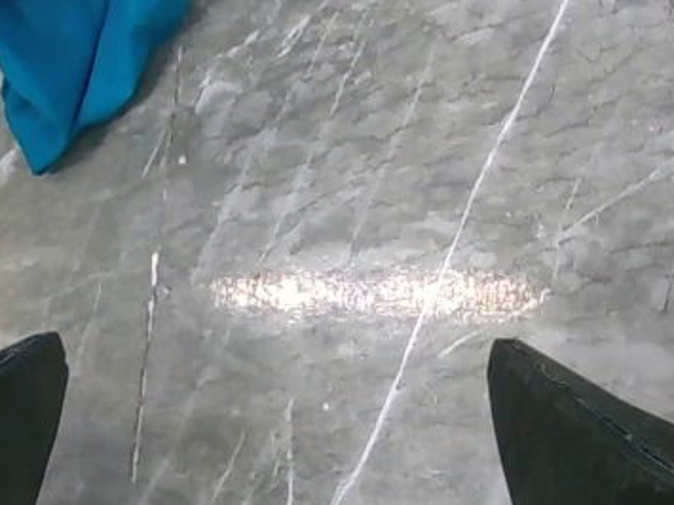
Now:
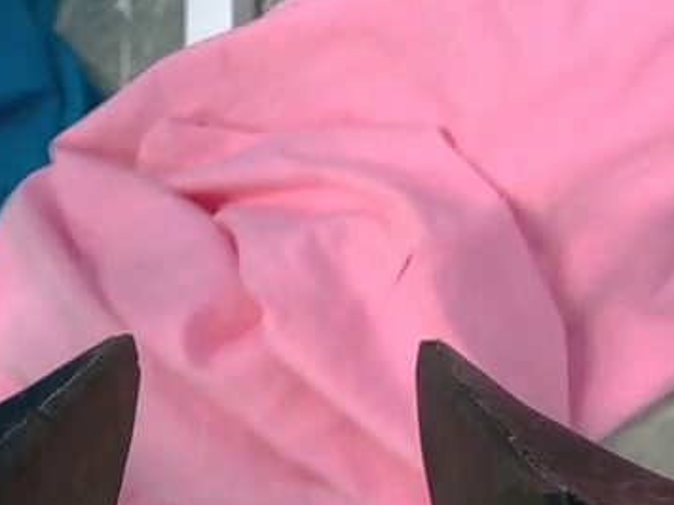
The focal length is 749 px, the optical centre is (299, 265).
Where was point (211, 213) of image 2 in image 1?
hidden
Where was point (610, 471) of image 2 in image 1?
on the gripper
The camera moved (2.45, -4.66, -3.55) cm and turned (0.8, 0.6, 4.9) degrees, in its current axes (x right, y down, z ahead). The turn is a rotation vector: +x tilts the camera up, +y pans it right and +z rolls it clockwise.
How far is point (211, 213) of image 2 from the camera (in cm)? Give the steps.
In image 1: hidden, so can't triangulate
Depth ≈ 30.5 cm
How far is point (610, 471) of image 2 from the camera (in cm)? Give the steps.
In image 1: it moves with the camera, so can't triangulate
Depth ≈ 8.2 cm
